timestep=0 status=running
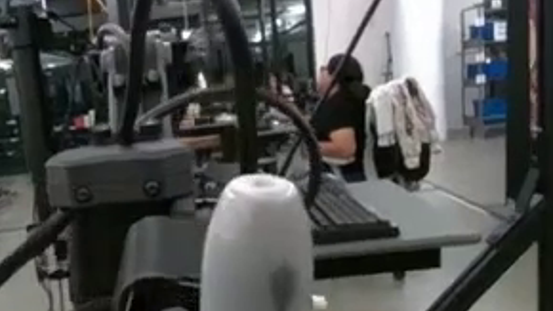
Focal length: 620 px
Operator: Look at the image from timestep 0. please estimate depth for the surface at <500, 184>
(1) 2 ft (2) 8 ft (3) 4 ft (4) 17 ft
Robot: (4) 17 ft
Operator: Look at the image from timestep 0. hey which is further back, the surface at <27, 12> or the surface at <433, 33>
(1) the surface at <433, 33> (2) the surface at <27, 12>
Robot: (1) the surface at <433, 33>
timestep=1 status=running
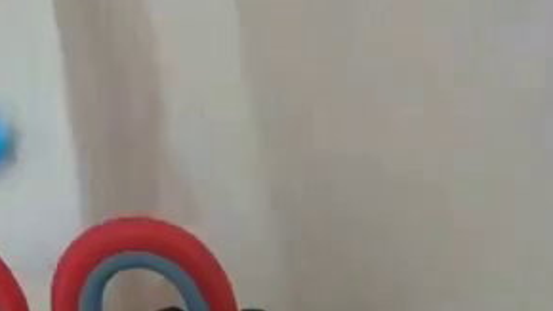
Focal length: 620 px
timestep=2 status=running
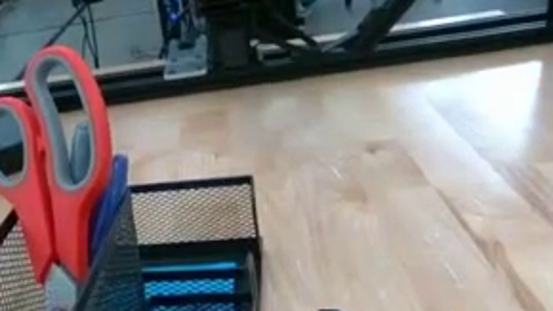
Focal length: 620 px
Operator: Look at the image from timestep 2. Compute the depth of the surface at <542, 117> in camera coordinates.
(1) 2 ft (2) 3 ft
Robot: (1) 2 ft
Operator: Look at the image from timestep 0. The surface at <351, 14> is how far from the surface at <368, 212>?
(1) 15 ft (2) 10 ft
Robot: (1) 15 ft
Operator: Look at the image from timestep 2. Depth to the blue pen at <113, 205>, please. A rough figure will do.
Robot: 1 ft
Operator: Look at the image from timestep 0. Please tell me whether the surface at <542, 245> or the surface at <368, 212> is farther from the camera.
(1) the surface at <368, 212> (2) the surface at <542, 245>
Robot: (1) the surface at <368, 212>
